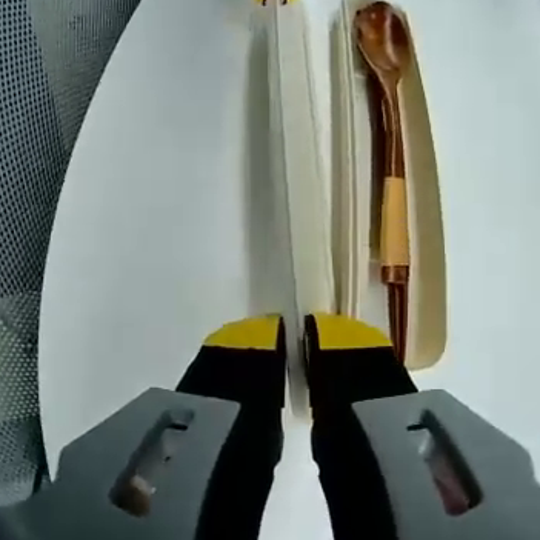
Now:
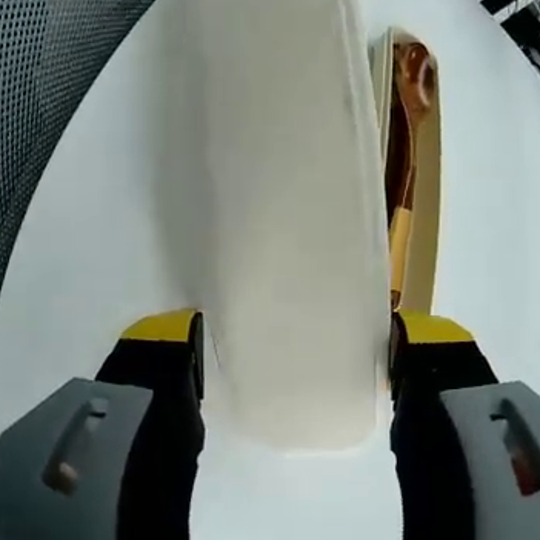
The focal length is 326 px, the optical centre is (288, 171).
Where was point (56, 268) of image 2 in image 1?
[77, 302]
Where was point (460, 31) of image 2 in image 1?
out of view
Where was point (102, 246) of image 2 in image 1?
[110, 276]
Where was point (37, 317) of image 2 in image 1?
[70, 345]
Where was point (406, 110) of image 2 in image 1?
[379, 73]
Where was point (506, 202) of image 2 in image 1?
[532, 138]
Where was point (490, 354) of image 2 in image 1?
out of view
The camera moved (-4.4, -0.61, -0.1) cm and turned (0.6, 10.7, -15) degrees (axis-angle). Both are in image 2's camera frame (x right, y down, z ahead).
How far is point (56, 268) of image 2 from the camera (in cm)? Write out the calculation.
In image 1: (77, 302)
Lens distortion: too large to triangulate
Estimated depth ≈ 10.5 cm
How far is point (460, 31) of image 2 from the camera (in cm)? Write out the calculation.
In image 1: out of view, so can't triangulate
Estimated depth ≈ 34.6 cm
